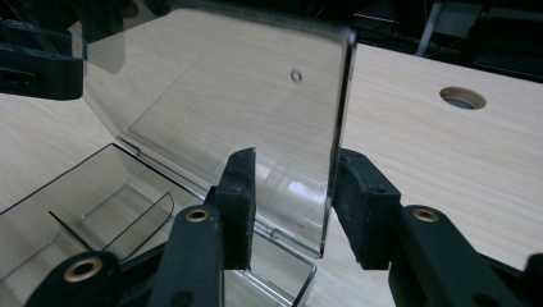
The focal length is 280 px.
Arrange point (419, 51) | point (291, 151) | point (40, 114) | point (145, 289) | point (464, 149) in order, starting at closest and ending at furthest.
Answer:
point (145, 289) → point (291, 151) → point (464, 149) → point (40, 114) → point (419, 51)

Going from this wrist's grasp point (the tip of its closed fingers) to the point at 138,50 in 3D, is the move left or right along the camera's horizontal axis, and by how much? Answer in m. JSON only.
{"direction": "left", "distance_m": 0.055}

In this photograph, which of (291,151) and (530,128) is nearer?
(291,151)

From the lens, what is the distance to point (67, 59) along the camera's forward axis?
0.472ft

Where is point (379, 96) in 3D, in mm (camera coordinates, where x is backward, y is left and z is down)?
(-334, -131, -68)

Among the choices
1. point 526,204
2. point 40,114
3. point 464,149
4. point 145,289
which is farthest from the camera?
point 40,114

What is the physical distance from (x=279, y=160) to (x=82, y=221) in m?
0.205

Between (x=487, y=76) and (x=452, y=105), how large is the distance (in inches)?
3.92

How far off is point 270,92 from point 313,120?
0.013m

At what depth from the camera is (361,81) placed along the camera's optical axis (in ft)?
1.186

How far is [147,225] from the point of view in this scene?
20.1 cm

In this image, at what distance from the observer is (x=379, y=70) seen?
14.89 inches

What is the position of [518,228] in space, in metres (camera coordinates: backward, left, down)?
(-0.205, -0.183, 0.056)

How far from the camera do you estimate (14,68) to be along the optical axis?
13.6cm

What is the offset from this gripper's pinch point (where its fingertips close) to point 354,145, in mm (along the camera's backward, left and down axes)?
(-162, -73, -15)

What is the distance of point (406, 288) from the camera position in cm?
6.8

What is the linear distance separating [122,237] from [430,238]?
0.184m

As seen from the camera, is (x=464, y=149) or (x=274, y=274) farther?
(x=464, y=149)

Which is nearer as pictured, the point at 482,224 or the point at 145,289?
the point at 145,289

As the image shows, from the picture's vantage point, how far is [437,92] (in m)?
0.337

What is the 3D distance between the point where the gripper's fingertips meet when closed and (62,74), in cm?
13.0

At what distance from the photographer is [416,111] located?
0.310m

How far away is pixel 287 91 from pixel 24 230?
0.220 metres

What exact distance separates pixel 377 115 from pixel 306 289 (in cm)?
22.7

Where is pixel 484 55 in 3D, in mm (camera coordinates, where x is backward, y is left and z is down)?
(-846, -654, -300)

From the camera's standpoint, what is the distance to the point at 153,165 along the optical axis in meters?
0.203

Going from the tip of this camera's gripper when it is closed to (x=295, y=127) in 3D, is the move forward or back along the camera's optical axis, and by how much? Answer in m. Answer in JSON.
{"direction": "back", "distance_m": 0.037}
